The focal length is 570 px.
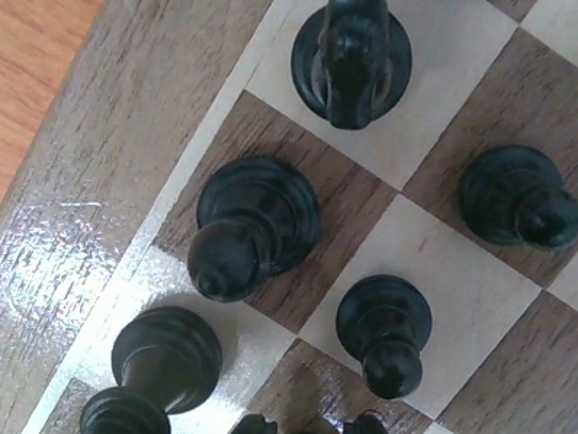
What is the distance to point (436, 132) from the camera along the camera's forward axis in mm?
89

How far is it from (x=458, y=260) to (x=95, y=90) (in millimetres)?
65

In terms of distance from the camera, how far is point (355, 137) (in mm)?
91

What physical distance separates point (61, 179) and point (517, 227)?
7.2 centimetres

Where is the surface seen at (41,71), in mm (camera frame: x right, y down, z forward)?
(-50, -29, 118)

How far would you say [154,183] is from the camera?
0.313ft

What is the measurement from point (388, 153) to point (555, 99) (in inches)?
1.05

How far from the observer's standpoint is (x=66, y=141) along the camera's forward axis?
0.10 metres

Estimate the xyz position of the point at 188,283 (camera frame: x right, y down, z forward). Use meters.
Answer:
(-0.017, 0.012, 0.099)

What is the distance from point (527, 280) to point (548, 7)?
43 mm

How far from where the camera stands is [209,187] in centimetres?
8.8

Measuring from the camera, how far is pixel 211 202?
0.09 m

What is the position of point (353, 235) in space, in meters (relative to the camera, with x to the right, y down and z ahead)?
(0.011, 0.003, 0.094)

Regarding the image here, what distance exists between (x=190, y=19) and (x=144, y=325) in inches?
1.95

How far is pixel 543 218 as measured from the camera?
6.9 centimetres

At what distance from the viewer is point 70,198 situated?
0.10m

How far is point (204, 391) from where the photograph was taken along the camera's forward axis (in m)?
0.10

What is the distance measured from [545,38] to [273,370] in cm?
7.0
